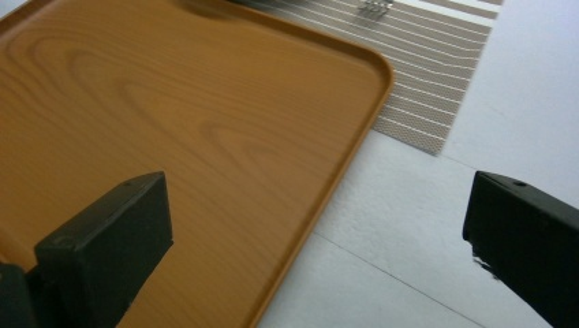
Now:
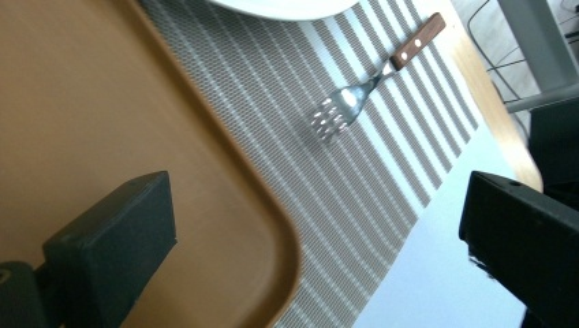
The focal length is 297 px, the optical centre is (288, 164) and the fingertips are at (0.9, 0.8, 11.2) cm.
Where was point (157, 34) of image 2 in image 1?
[261, 12]
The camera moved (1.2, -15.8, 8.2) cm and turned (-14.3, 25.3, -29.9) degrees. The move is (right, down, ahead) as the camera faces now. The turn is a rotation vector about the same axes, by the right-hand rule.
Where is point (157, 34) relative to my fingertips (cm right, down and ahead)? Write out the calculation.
In image 1: (261, 12)
Lens distortion: small
With the camera's turn undone = (261, 12) rotated by (14.3, -25.3, 29.9) degrees = (234, -145)
Parallax in y = -145 - 34 = -179 px
Pixels from centre = -145 - 164 = -309 px
Depth = (focal length * move down - pixels from centre * move ahead) / parallax = (297 * (-15.8) - (-309) * 8.2) / (-179) = (-4692.6 - (-2533.8)) / (-179) = -2158.8 / (-179) = 12.1 cm
Right of the camera = (x - centre x) * depth / focal length = (157 - 288) * 12.1 / 297 = -5.3 cm
Down from the camera = (y - centre y) * depth / focal length = (34 - 164) * 12.1 / 297 = -5.3 cm
Offset = (right, down, depth) - fingertips = (-5.3, -5.3, 12.1) - (0.9, 0.8, 11.2) = (-6.2, -6.1, 0.9) cm
Is that point where the fingertips would close? no
